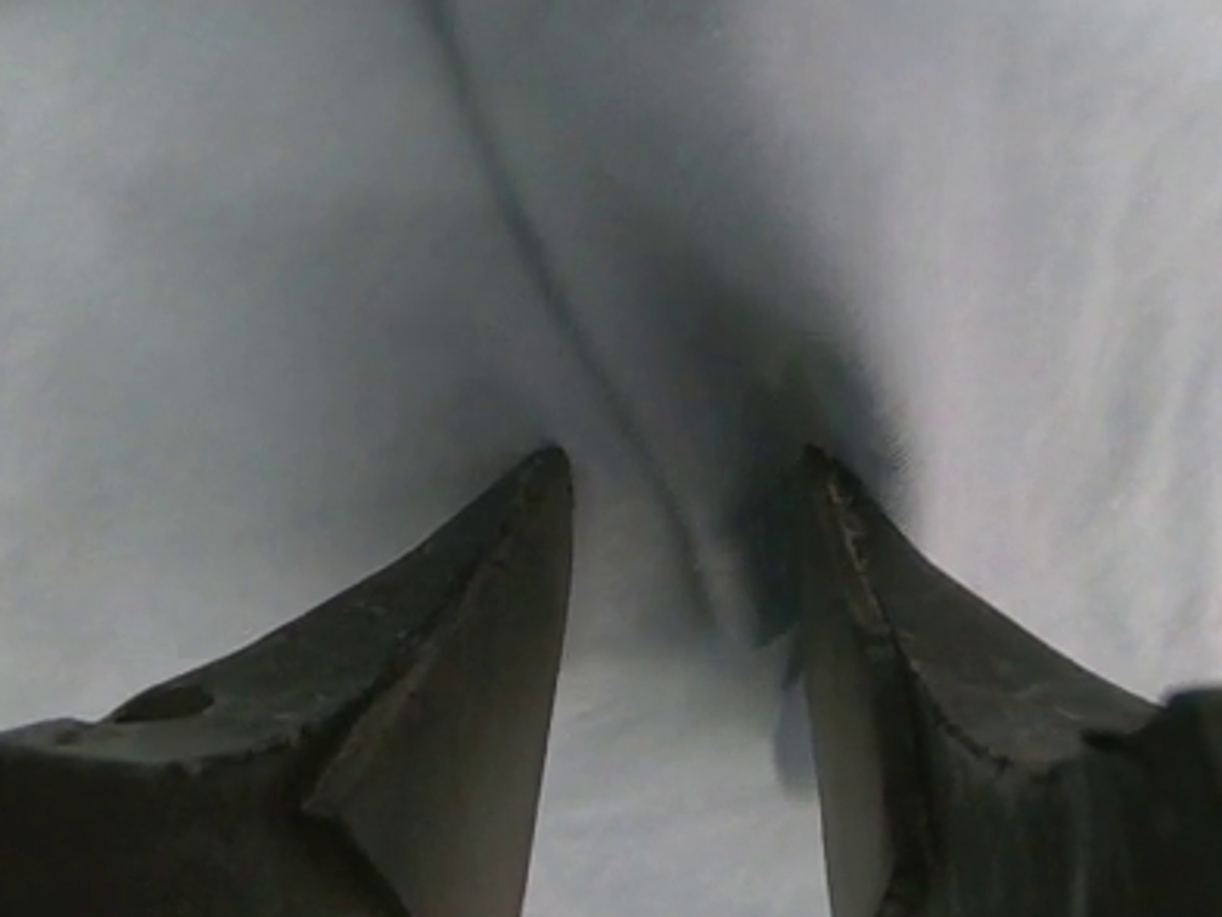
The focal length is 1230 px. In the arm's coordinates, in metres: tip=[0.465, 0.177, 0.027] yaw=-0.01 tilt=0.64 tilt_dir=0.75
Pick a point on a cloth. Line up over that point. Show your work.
Cloth: at (1077, 57)
Spot straight below the gripper: (660, 460)
Offset right in the picture ≈ 0.063 m
Offset up in the picture ≈ 0.044 m
Picture right, in the arm's axes = (cos(yaw), sin(yaw)) = (cos(-0.01), sin(-0.01)) = (1.000, -0.010)
Picture up, in the arm's axes = (-sin(yaw), cos(yaw)) = (0.010, 1.000)
Move = offset right × picture right + offset up × picture up = 0.063 × (1.000, -0.010) + 0.044 × (0.010, 1.000) = (0.063, 0.043) m
Target = tip + move = (0.465, 0.177) + (0.063, 0.043) = (0.528, 0.220) m
Distance to move = √(0.063² + 0.043²) = 0.076 m
Lined up before moving (within 0.02 m)? 0.076 ≥ 0.02, so no
